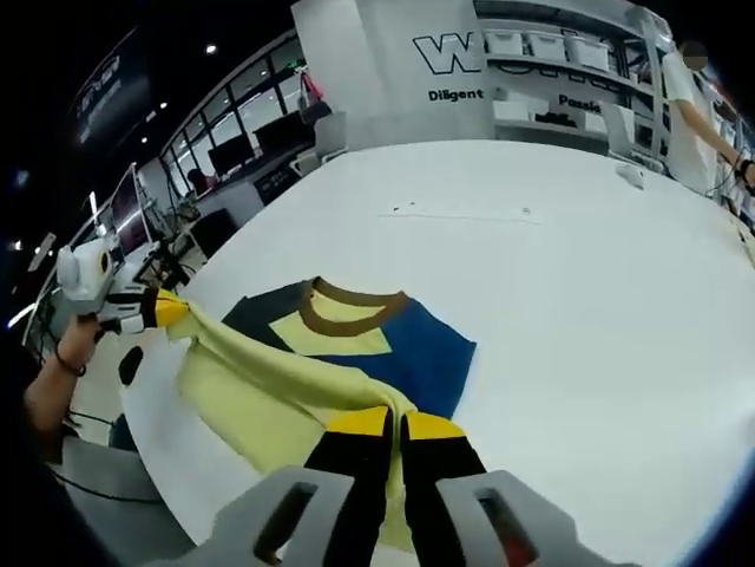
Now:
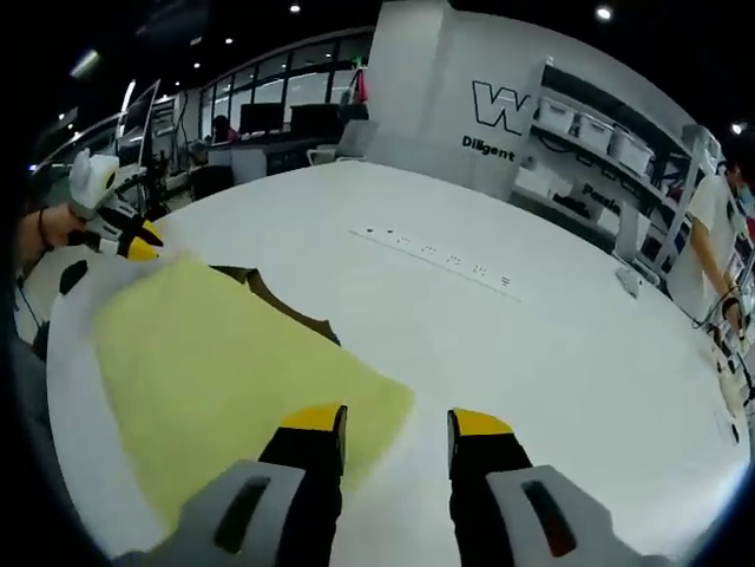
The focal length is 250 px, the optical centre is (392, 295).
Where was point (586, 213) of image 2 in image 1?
[572, 122]
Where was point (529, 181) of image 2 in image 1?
[506, 111]
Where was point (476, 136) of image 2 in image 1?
[439, 88]
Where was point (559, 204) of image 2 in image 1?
[544, 123]
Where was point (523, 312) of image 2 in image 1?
[549, 232]
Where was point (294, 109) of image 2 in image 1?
[257, 133]
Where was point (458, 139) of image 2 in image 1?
[425, 97]
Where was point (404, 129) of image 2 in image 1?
[369, 108]
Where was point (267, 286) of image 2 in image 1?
[333, 285]
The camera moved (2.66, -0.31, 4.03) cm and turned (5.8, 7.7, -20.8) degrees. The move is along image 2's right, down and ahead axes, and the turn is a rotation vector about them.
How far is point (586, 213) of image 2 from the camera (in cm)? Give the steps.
In image 1: (572, 122)
Lens distortion: too large to triangulate
Depth by eye ≈ 142.1 cm
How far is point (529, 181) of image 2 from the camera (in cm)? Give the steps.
In image 1: (506, 111)
Lens distortion: too large to triangulate
Depth by eye ≈ 149.9 cm
